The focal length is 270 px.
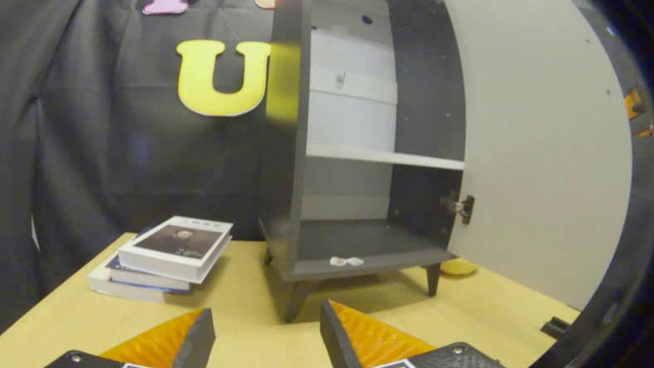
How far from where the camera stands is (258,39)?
819 millimetres

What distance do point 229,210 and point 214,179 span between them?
0.129 m

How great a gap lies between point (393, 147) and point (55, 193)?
113.2 cm

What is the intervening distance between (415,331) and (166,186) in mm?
823

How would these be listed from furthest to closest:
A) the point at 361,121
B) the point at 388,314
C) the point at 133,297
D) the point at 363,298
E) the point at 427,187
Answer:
the point at 361,121, the point at 427,187, the point at 363,298, the point at 388,314, the point at 133,297

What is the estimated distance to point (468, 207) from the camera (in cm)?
49.7

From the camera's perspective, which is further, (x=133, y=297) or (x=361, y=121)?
(x=361, y=121)

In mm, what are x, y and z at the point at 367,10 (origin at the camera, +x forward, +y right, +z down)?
(722, 184, -667)

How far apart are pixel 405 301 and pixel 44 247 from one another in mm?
1155

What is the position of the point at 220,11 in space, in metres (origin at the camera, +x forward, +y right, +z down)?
(0.757, -0.359, -0.767)

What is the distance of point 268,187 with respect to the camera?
1.894 ft

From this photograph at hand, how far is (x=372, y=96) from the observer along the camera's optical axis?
29.57 inches

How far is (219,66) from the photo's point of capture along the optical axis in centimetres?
77.1

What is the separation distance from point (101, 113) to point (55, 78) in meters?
0.289

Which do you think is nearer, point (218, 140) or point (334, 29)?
point (334, 29)

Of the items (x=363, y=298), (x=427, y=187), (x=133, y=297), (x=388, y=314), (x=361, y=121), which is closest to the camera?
(x=133, y=297)

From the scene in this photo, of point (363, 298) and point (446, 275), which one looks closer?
point (363, 298)

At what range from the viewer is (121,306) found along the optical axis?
13.39 inches

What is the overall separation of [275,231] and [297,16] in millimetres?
445

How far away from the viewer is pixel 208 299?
17.97 inches

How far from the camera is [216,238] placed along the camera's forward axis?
0.546 meters

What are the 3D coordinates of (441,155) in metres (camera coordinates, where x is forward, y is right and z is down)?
(0.611, 0.289, -0.078)

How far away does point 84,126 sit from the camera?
22.43 inches
